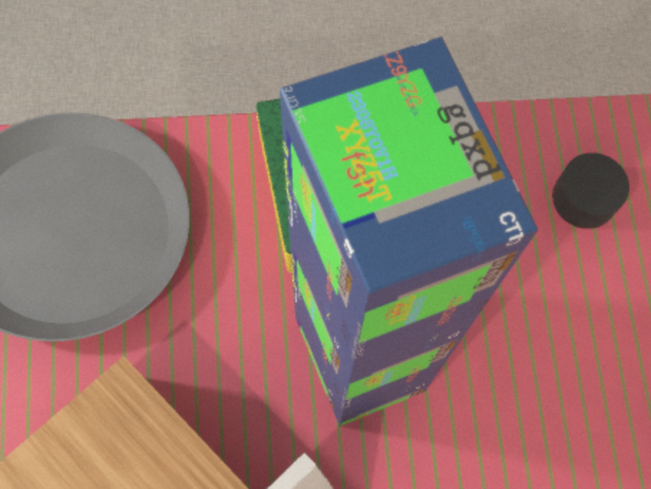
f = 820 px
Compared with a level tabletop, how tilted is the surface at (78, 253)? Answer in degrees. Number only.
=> 0
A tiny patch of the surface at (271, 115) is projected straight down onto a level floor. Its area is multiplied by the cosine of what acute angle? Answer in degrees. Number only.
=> 0
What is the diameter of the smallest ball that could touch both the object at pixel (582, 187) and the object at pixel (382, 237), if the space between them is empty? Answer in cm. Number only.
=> 12.4
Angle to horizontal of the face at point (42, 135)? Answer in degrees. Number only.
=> 46
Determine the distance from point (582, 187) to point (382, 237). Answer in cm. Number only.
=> 29.7
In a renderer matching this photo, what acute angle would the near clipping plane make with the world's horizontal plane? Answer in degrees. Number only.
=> 21
